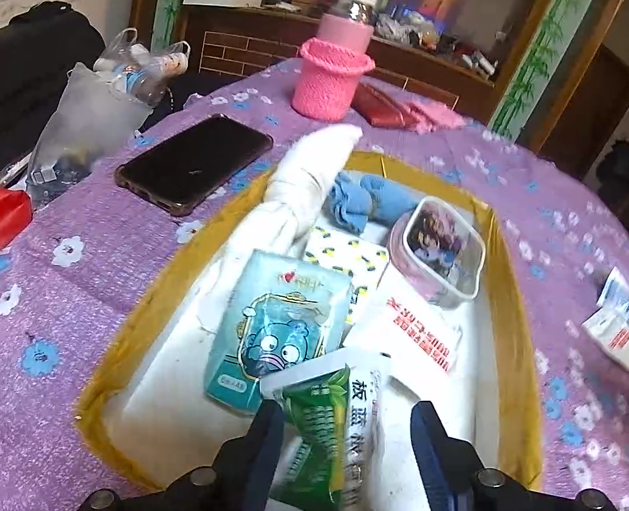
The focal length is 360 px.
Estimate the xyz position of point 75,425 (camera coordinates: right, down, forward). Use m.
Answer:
(-0.116, 0.073, 0.126)

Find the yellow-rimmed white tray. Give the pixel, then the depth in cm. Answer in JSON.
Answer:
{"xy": [516, 380], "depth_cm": 16.1}

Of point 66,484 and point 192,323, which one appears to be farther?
point 192,323

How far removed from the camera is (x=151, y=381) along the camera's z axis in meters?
0.152

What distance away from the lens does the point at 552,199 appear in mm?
534

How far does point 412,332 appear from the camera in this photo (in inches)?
7.48

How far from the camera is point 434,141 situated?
1.710 ft

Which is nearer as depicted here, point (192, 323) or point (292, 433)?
point (292, 433)

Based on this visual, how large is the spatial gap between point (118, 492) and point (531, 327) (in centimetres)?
30.8

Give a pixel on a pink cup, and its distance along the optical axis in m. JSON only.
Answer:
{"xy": [331, 73], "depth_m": 0.408}

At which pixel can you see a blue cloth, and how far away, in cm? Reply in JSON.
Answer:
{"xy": [365, 198], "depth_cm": 27.0}

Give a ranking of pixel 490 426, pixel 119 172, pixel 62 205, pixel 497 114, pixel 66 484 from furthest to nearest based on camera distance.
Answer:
pixel 497 114, pixel 119 172, pixel 62 205, pixel 490 426, pixel 66 484

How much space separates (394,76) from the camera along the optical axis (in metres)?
1.117

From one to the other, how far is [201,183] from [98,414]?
20.3 cm

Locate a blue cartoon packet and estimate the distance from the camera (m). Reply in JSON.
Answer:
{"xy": [279, 336], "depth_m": 0.155}

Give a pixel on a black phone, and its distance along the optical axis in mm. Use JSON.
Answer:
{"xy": [193, 161], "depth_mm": 289}

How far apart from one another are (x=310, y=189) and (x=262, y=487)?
0.198 meters

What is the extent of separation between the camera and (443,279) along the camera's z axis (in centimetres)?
22.2

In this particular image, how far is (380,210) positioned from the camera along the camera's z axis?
0.916 feet

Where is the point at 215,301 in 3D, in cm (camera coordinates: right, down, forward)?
(-5.4, 2.4, 18.7)

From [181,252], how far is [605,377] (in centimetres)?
36.1

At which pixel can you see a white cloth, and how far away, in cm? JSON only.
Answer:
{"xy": [303, 184], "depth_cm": 24.3}

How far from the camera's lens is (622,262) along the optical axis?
469mm
